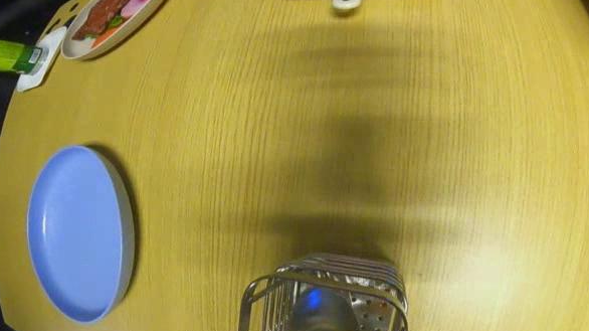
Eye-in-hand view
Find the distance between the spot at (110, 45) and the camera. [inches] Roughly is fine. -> 14 in
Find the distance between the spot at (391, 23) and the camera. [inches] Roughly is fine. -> 10 in
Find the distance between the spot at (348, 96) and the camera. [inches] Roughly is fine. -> 10 in
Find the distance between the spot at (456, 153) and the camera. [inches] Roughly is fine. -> 8 in
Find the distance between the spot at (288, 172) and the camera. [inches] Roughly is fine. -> 10 in
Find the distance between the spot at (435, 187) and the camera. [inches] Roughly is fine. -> 8 in
